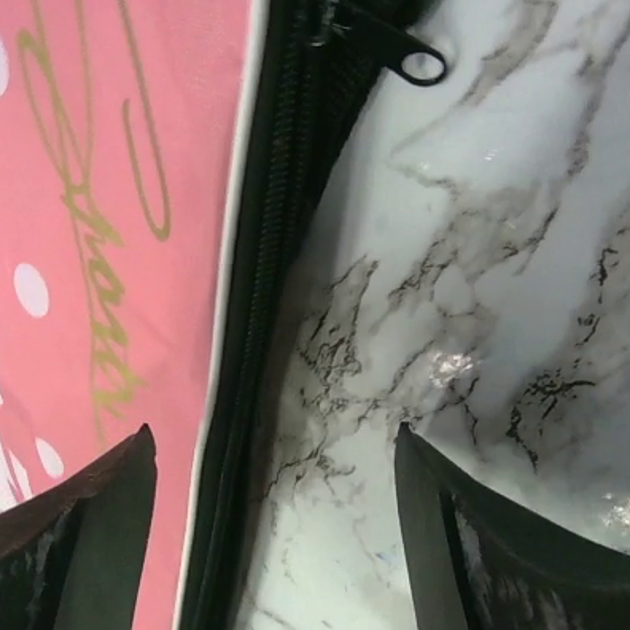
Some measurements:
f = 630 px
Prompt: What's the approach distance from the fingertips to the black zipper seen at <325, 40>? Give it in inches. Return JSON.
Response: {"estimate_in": 1.5}

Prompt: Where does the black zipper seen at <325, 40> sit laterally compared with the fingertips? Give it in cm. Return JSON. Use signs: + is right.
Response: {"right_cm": 1.1}

